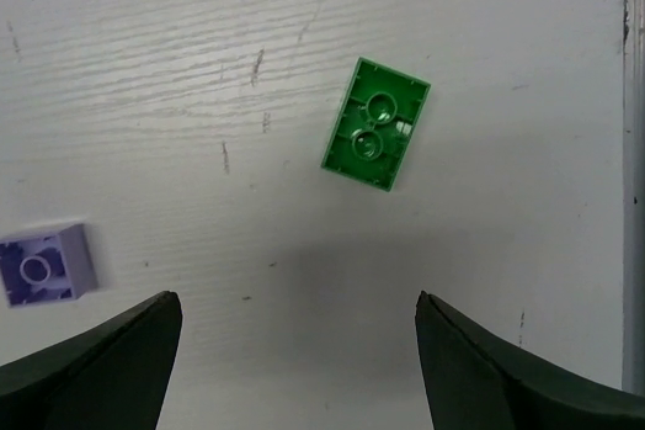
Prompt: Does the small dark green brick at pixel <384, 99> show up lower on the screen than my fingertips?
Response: no

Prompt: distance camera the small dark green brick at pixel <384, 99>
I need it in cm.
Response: 20

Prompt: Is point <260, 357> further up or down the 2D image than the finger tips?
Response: down

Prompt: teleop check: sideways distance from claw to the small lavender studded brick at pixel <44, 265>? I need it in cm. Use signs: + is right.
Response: -12

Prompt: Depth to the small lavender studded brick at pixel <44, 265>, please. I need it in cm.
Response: 21

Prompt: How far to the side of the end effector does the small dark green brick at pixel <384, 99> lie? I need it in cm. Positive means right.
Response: +3

